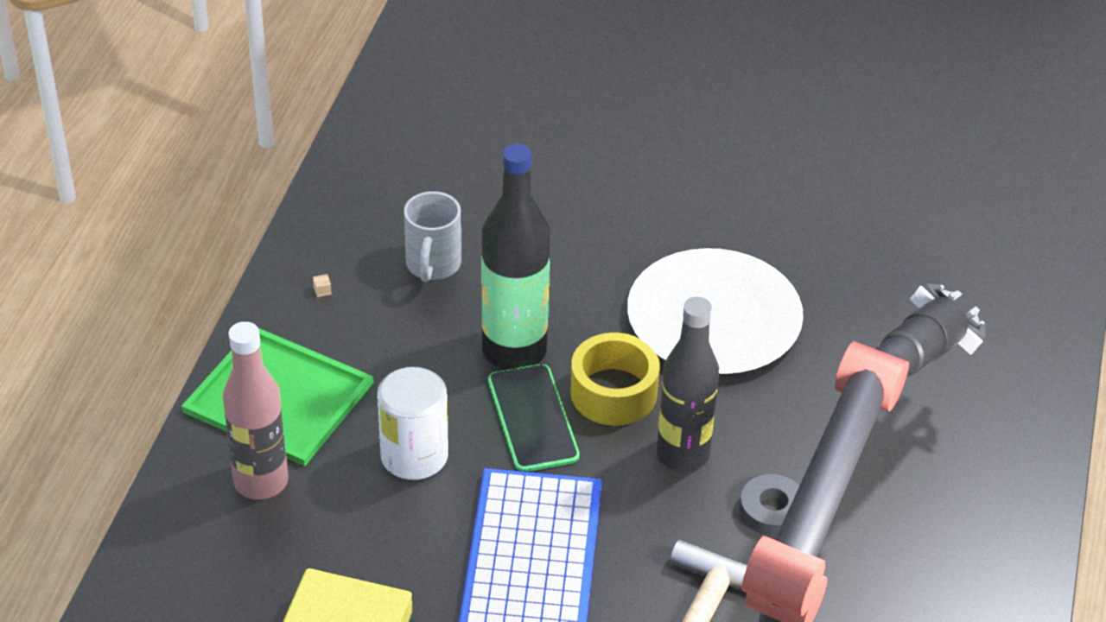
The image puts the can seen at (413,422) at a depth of 2.3 meters.
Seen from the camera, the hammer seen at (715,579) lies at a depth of 2.2 meters.
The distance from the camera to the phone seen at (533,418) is 2.4 meters.
